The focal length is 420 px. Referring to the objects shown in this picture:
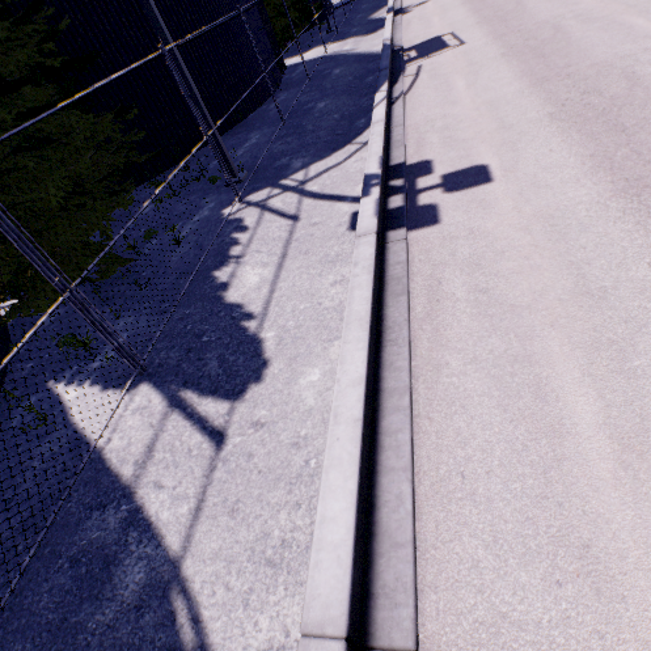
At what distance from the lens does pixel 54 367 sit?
7003mm

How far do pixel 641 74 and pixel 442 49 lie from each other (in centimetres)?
804

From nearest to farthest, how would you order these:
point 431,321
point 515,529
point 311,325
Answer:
point 515,529
point 431,321
point 311,325

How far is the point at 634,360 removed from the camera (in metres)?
3.65

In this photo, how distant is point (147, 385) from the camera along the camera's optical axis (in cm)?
567

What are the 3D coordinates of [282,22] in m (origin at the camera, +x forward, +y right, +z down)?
(25.72, -2.60, -17.98)

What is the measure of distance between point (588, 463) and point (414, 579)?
5.17ft

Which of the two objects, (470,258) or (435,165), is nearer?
(470,258)

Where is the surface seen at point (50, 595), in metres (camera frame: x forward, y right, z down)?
(3.76, -2.56, 2.51)

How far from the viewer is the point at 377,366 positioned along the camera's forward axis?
4.54 m

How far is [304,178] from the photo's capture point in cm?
994

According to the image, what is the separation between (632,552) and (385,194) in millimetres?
6227

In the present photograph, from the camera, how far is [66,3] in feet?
39.0

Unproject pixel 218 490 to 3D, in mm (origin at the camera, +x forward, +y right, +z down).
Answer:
(4372, -1145, 1762)

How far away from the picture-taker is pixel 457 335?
15.0 ft

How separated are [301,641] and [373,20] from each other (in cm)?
3019

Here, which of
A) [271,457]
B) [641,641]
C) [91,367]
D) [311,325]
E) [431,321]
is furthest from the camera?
[91,367]

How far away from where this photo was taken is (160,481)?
455 cm

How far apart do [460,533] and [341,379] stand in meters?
1.77

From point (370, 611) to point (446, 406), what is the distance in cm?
184

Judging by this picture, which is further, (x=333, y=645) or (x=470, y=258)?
(x=470, y=258)

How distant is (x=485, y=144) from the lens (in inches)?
306

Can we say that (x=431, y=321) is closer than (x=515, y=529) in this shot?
No
